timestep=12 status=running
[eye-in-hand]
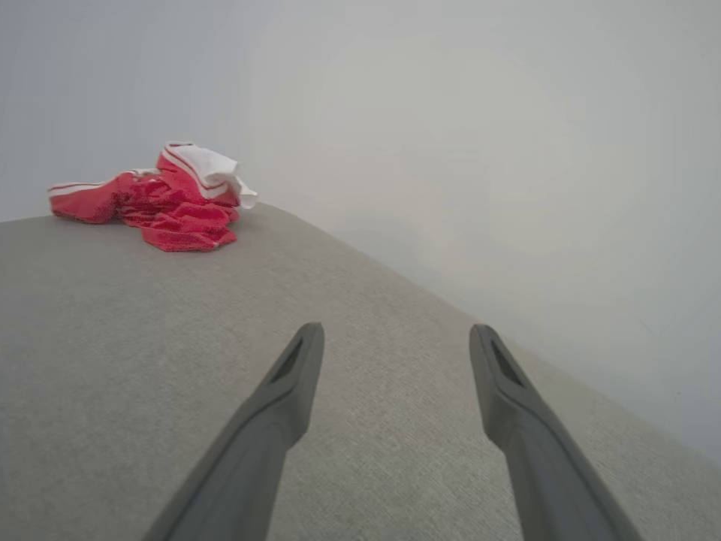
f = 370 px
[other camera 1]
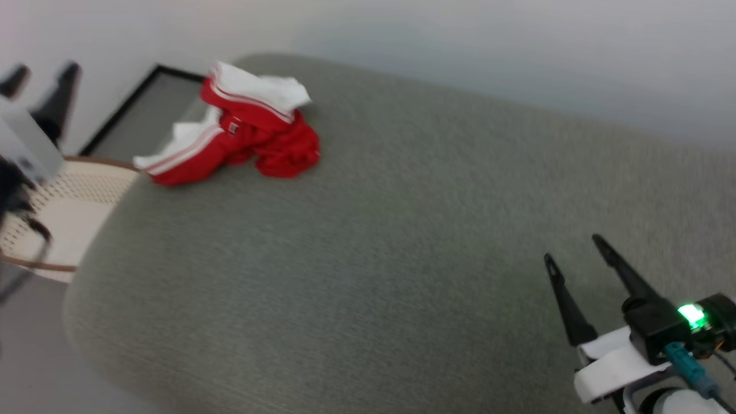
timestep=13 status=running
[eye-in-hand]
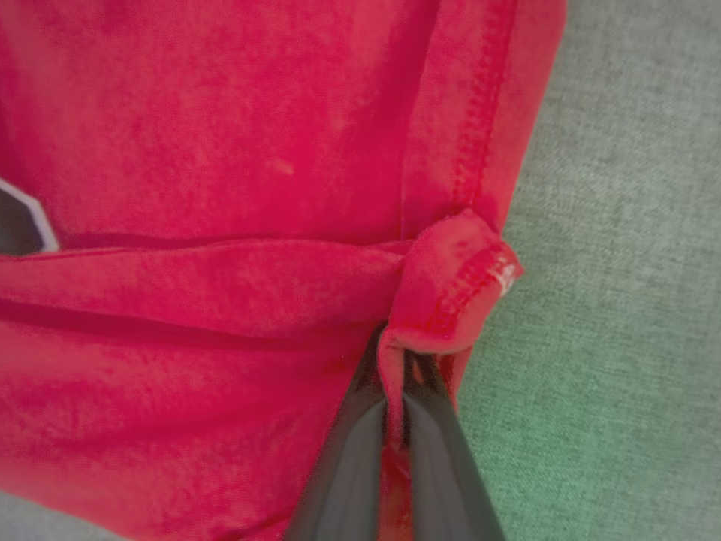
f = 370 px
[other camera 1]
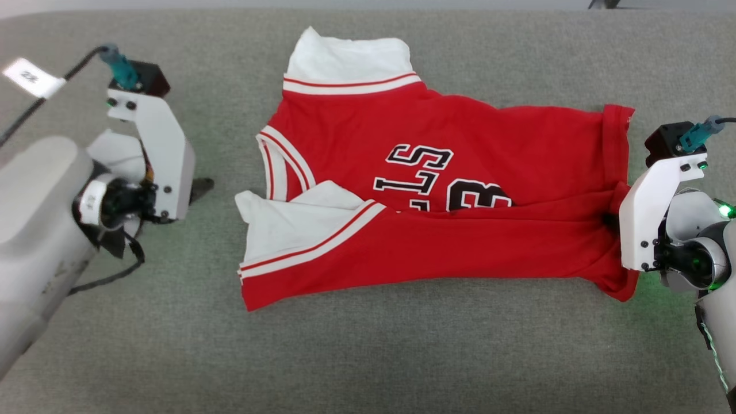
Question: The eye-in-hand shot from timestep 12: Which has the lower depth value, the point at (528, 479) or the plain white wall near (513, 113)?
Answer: Of the point at (528, 479) and the plain white wall near (513, 113), nearest the camera position is the point at (528, 479).

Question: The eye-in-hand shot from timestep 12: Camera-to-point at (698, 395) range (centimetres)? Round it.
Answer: The point at (698, 395) has a depth from the camera of 42 cm.

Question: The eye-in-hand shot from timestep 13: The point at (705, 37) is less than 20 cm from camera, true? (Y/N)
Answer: Y.

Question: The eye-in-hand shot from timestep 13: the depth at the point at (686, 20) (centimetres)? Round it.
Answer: The point at (686, 20) appears at a camera distance of 10 cm.

